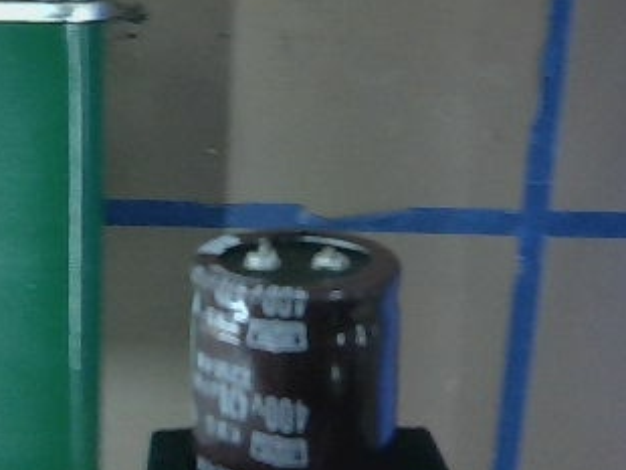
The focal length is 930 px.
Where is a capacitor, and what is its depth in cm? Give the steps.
Position in the image: (291, 307)
Edges: (194, 428), (394, 428)
Size in the image = 394 - 194 = 200 px
Physical size ≈ 2.9 cm
Depth = focal length × physical size / size in the image = 930 × 2.9 / 200 = 13.5 cm
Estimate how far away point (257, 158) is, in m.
0.334
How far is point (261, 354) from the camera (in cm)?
12.9
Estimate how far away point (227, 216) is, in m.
0.339
